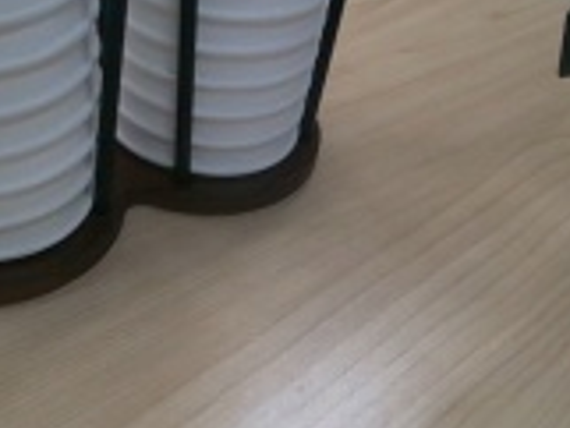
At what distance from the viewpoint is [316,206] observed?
0.327 m

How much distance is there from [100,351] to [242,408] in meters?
0.051

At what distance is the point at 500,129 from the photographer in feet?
1.309

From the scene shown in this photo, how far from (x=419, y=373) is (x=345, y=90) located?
179 mm

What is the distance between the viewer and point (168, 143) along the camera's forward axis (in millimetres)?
298

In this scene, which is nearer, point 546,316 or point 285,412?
point 285,412

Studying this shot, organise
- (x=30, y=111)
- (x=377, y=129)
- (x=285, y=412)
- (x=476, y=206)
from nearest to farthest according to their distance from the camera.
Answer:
(x=30, y=111)
(x=285, y=412)
(x=476, y=206)
(x=377, y=129)

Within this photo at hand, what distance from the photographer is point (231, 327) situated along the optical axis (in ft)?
0.887

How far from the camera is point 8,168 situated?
0.233m

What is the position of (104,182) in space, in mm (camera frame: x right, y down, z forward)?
(-66, -12, 274)

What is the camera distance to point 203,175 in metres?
0.308

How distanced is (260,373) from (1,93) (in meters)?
0.122

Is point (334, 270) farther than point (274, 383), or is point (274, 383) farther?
point (334, 270)

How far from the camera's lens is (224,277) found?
28.7cm

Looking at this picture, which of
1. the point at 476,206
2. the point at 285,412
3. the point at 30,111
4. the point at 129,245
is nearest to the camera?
the point at 30,111

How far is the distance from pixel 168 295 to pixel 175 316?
10 millimetres

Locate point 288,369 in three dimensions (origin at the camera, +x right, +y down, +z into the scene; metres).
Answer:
(0.001, 0.053, 0.261)

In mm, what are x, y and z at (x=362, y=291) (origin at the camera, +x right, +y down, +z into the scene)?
(29, 30, 295)

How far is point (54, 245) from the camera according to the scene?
0.872ft

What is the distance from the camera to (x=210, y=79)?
0.917 feet

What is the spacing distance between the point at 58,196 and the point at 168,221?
0.195ft

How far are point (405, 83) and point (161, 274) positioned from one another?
7.80 inches

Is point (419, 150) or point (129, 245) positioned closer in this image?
point (129, 245)
